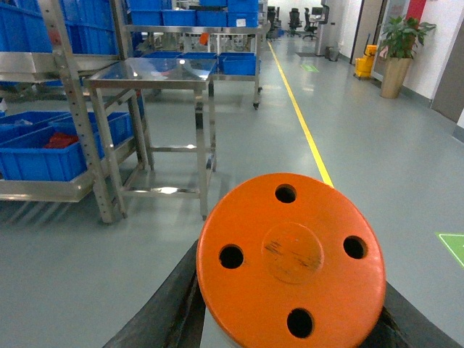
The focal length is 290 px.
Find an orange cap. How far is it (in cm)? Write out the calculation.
Location: (291, 267)
Opposite edges: (197, 261), (383, 261)
Apparent size = 383 - 197 = 186 px
Physical size ≈ 4.4 cm
Distance from the camera = focal length × physical size / apparent size = 290 × 4.4 / 186 = 6.9 cm
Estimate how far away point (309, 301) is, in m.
0.07
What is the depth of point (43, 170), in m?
1.32
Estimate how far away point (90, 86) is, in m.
1.26
